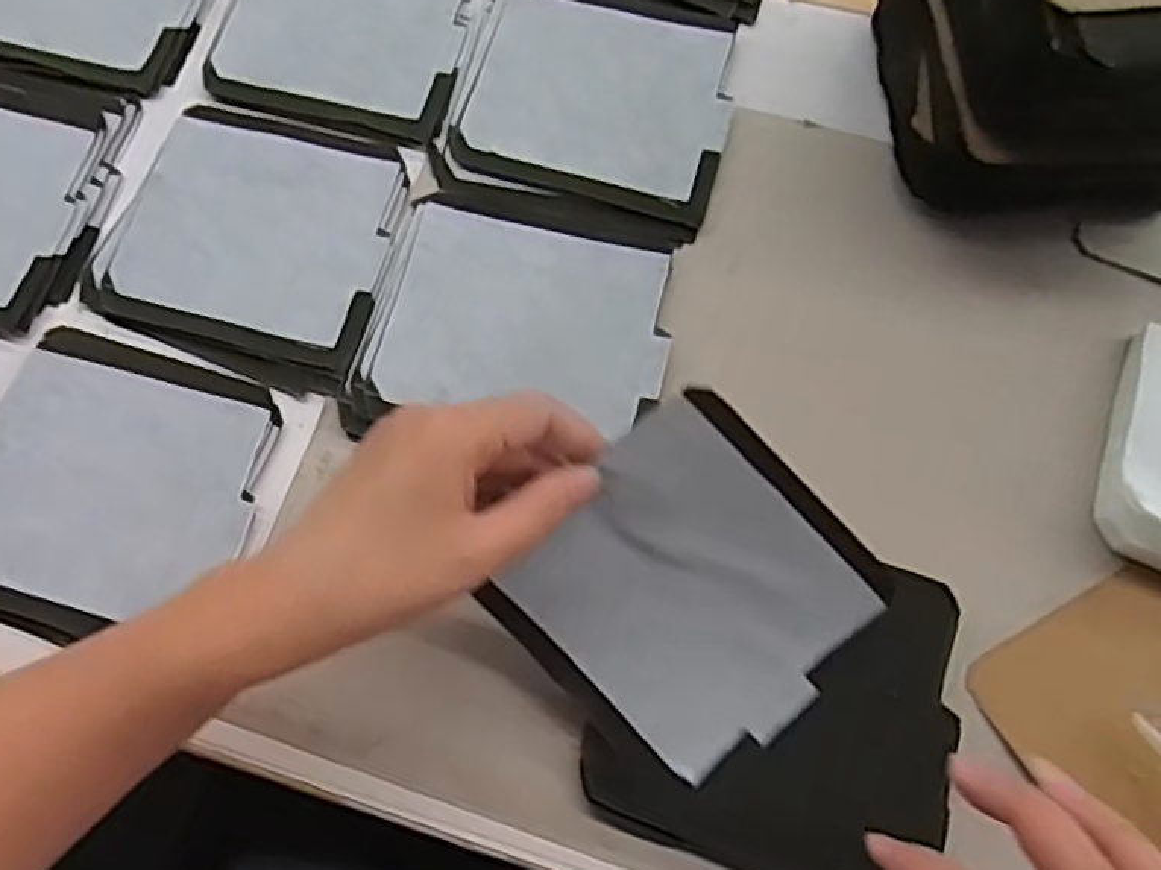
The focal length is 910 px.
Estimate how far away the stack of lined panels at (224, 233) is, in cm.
47.1
